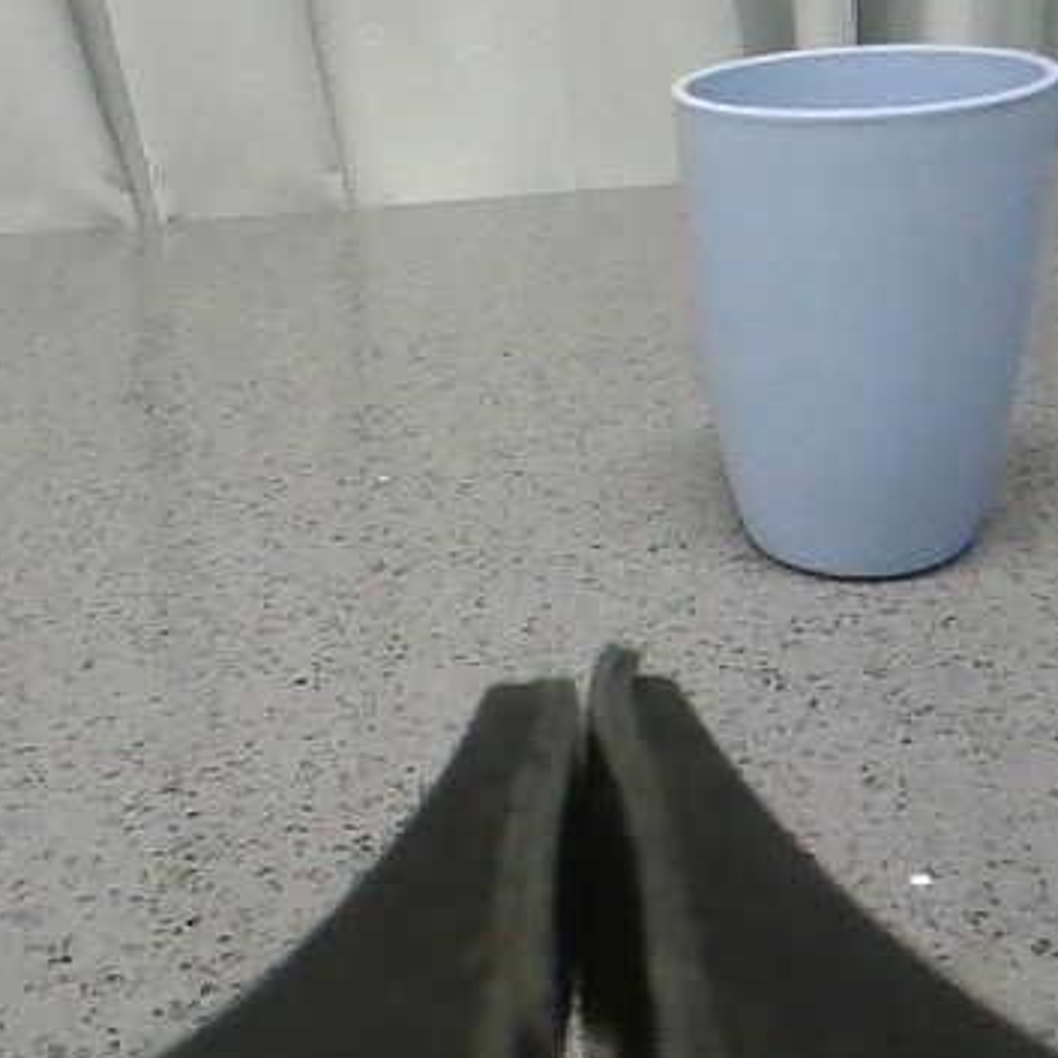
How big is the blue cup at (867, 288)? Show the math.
Physical span: about 12.2 cm
Opposite edges: (867, 46), (867, 579)
Span in the image = 579 - 46 = 533 px
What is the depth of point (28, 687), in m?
0.305
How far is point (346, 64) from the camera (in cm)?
66.6
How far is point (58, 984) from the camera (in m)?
0.225
